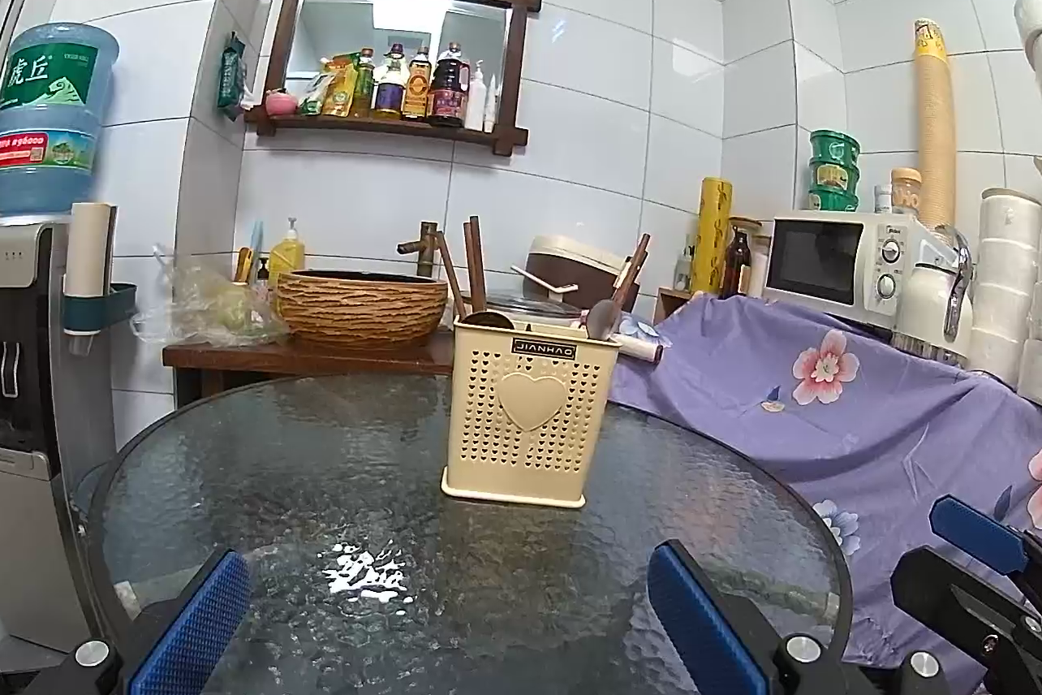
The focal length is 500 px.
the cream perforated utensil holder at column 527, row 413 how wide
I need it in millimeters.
129 millimeters.
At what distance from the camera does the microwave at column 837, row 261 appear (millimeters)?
829 millimeters.
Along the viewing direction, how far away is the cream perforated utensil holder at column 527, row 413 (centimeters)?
42.2 centimeters.
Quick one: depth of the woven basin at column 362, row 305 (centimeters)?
94.7 centimeters.
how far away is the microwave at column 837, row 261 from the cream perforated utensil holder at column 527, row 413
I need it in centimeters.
95.5 centimeters.
